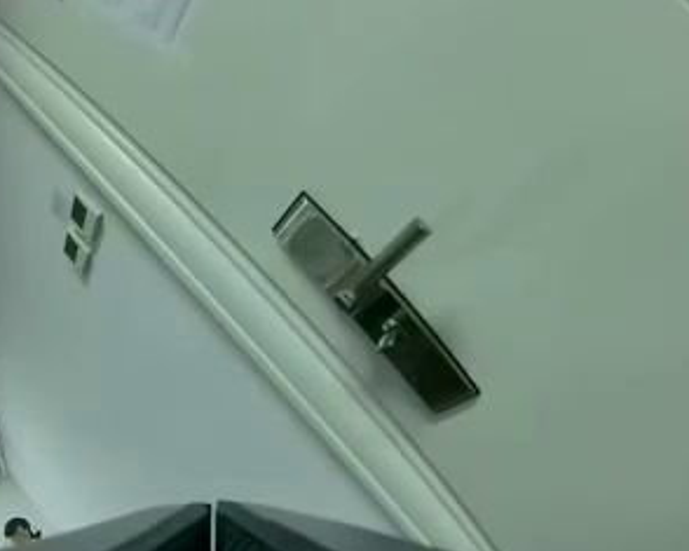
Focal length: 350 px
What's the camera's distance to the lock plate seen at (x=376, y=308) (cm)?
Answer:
That's 46.0 cm.
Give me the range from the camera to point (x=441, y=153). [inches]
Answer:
Looks like 15.4 in.
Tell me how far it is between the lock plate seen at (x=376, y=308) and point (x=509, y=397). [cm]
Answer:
That's roughly 20.7 cm.
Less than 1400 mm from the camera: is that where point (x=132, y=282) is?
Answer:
Yes
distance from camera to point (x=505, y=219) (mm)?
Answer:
About 393 mm from the camera.
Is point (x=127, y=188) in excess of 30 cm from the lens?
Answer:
Yes
